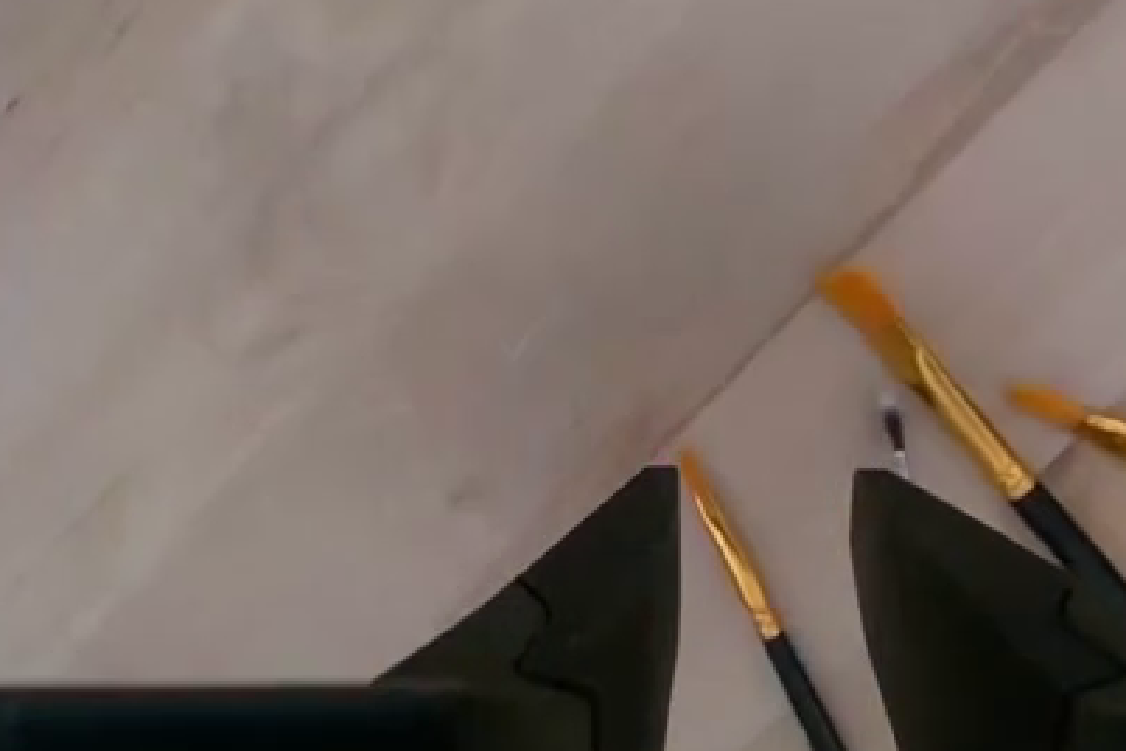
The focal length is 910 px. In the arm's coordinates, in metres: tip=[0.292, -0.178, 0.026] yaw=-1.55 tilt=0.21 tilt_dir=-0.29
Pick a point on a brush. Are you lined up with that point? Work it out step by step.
Brush: pixel (771, 623)
Spot straight below the gripper: (740, 453)
Offset right in the image: about 0.005 m
Offset up in the image: about -0.028 m
Image right, in the arm's axes = (cos(yaw), sin(yaw)) = (cos(-1.55), sin(-1.55)) = (0.021, -1.000)
Image up, in the arm's axes = (-sin(yaw), cos(yaw)) = (1.000, 0.021)
Move = offset right * image right + offset up * image up = 0.005 * (0.021, -1.000) + (-0.028) * (1.000, 0.021) = (-0.028, -0.006) m
New position = tip + move = (0.292, -0.178) + (-0.028, -0.006) = (0.264, -0.184) m
Distance to move = sqrt((-0.028)^2 + (-0.006)^2) = 0.029 m
Lined up (within 0.02 m)? 0.029 >= 0.02, so no
